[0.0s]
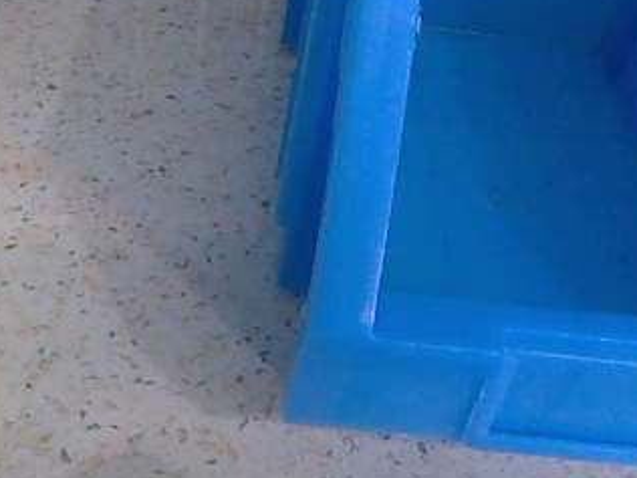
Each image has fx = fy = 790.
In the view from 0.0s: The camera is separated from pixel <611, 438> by 18.2 centimeters.
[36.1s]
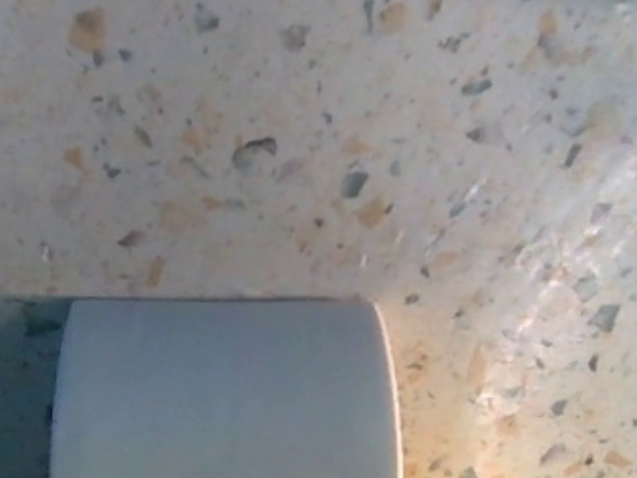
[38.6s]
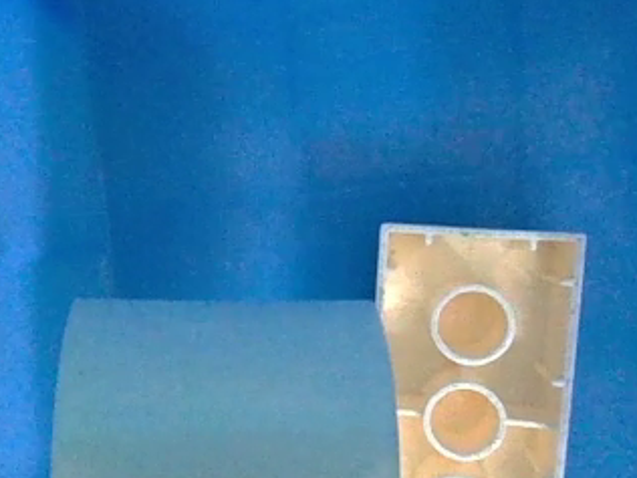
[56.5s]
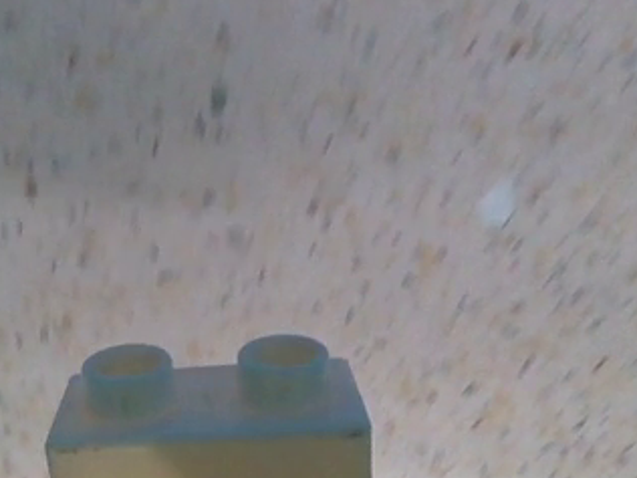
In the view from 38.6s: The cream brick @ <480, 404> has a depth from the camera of 13.1 centimeters.
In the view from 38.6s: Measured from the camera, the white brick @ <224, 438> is 7.1 centimeters away.
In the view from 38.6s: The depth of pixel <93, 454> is 6.9 centimeters.
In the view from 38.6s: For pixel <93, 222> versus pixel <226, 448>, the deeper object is pixel <93, 222>.
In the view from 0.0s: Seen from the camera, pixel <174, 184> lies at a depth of 25.8 centimeters.
